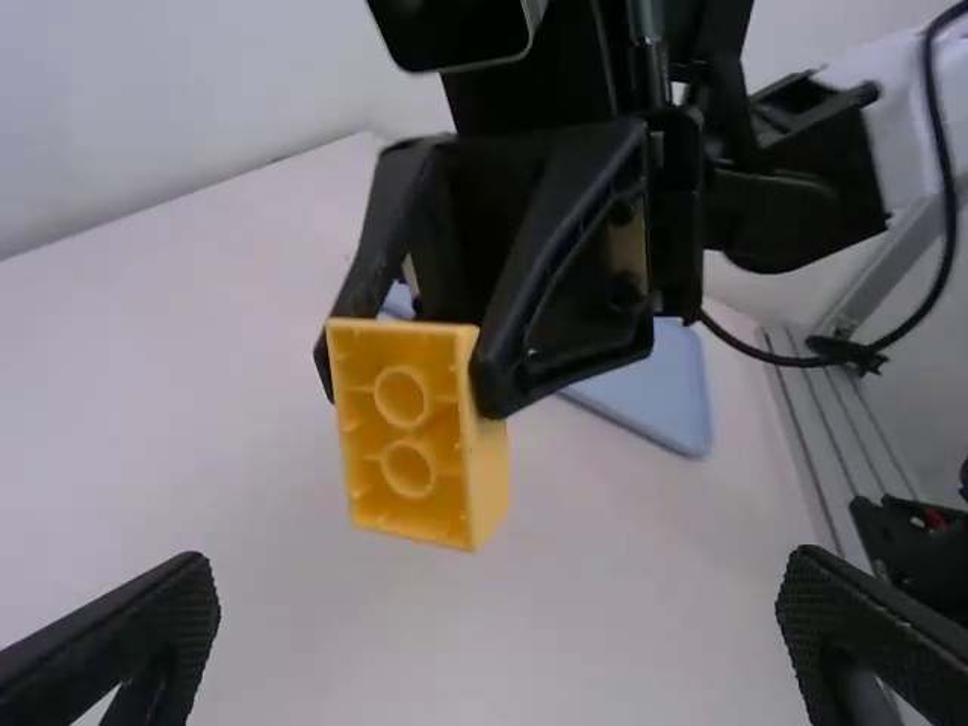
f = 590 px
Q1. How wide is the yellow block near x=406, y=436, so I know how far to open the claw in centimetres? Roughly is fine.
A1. 3 cm

